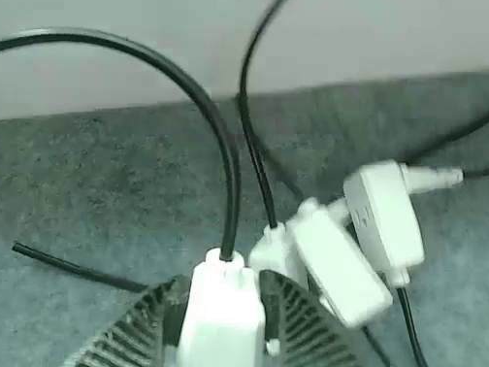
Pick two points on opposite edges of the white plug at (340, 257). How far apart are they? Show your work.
Real size ≈ 2.4 cm
Endpoints: (314, 276), (357, 246)
Apparent size = √((357 - 314)² + (276 - 246)²) = 52 px
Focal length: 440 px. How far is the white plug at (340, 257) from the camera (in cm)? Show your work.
Depth = focal length × real size / apparent size = 440 × 2.4 / 52 = 20.3 cm
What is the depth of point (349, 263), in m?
0.193
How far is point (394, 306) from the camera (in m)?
0.231
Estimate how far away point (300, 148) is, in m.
0.284
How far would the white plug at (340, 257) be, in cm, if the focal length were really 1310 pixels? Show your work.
Depth = focal length × real size / apparent size = 1310 × 2.4 / 52 = 60.5 cm
